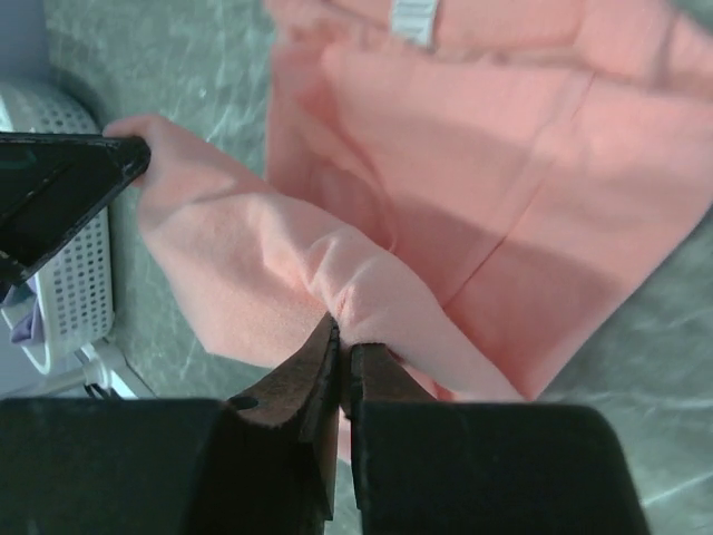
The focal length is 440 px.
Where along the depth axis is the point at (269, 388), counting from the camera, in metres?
0.081 m.
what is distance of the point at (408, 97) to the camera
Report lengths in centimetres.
22.1 cm.
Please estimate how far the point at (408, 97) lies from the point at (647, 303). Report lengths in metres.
0.145 m.
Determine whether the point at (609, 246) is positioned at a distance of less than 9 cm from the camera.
No.
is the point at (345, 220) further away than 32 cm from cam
No.
